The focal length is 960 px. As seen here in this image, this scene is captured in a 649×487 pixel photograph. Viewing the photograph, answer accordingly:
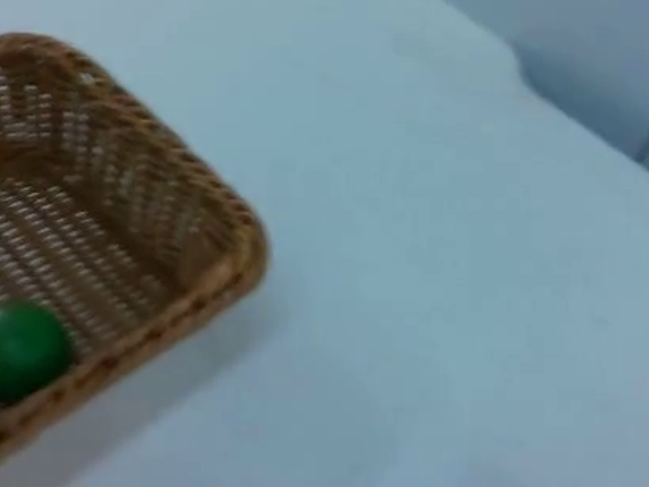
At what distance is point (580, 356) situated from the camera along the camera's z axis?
59.9 cm

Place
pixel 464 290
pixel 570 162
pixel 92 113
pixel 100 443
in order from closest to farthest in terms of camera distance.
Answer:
1. pixel 100 443
2. pixel 92 113
3. pixel 464 290
4. pixel 570 162

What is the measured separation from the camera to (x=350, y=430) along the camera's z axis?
53.6 centimetres

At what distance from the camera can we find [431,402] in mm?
558

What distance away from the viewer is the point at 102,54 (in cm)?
71.0

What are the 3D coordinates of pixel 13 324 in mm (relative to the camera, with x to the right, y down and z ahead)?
(-158, 41, 485)

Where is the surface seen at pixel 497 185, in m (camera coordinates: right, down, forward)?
(0.121, -0.040, 0.687)

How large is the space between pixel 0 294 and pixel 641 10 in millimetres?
478

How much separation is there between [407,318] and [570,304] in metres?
0.111

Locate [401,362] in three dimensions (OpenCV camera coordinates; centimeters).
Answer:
(4.6, 7.1, 57.3)

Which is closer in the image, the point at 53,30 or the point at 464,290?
the point at 464,290

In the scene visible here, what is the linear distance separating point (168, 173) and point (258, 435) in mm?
154

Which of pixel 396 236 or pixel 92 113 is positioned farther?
pixel 396 236

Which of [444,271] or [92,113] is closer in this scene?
[92,113]

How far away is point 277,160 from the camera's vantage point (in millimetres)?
668

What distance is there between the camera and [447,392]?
56.4 cm

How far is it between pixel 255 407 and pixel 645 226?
31.7cm

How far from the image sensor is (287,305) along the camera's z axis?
58.6 cm

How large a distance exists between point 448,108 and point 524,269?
0.513ft

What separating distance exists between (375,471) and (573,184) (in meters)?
0.286

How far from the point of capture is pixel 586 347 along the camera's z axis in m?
0.604

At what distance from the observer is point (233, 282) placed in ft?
1.575

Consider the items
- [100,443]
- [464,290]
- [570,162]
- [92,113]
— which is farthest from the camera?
[570,162]
